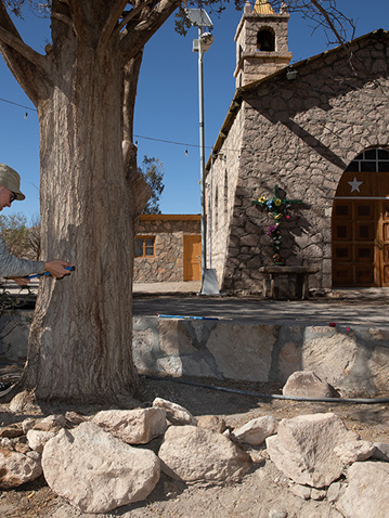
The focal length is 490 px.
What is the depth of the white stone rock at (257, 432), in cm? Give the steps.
Endpoints: (239, 443), (276, 419)
True size ≈ 24.8 cm
Size in pixels = √((276 - 239)² + (443 - 419)²) = 44 px
Depth = focal length · true size / size in pixels = 490 · 24.8 / 44 = 276.2 cm
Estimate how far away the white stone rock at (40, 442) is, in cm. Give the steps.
Endpoints: (26, 434), (55, 434)
True size ≈ 15.7 cm
Size in pixels = 55 - 26 = 29 px
Depth = focal length · true size / size in pixels = 490 · 15.7 / 29 = 265.3 cm
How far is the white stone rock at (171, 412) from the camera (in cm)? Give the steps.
Endpoints: (152, 403), (195, 423)
True size ≈ 28.8 cm
Size in pixels = √((195 - 152)² + (423 - 403)²) = 47 px
Depth = focal length · true size / size in pixels = 490 · 28.8 / 47 = 300.3 cm
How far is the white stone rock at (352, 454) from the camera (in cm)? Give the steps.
Endpoints: (337, 456), (374, 445)
True size ≈ 19.7 cm
Size in pixels = √((374 - 337)² + (456 - 445)²) = 39 px
Depth = focal length · true size / size in pixels = 490 · 19.7 / 39 = 247.5 cm
